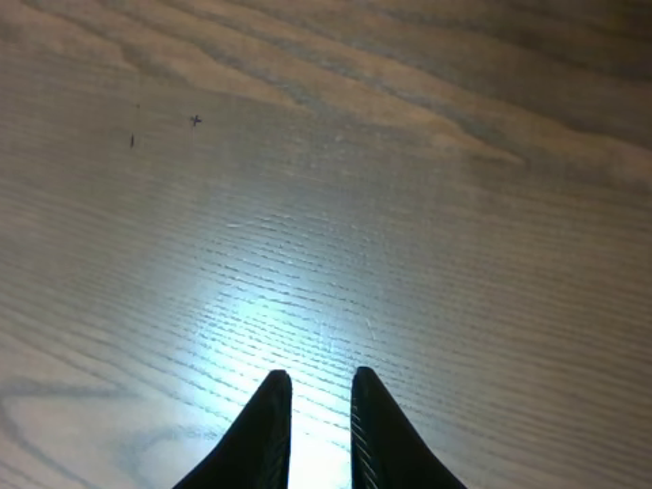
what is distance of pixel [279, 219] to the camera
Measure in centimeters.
I'd estimate 22.8 centimeters.
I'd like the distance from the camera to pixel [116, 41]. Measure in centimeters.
It's 22.7 centimeters away.
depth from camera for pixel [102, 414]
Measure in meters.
Roughly 0.264 meters from the viewpoint.
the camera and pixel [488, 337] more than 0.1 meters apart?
yep
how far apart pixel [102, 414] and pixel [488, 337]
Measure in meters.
Around 0.228 meters.
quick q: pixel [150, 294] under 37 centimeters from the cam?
yep
